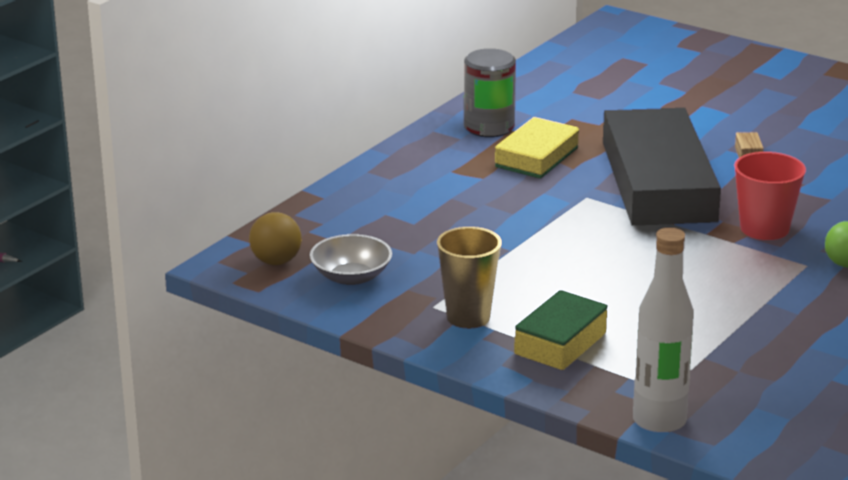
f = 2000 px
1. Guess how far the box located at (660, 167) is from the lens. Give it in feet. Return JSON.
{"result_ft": 8.7}
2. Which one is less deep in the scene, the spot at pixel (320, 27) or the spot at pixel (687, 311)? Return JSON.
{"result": "spot at pixel (687, 311)"}
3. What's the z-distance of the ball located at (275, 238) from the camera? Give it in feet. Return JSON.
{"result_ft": 8.2}
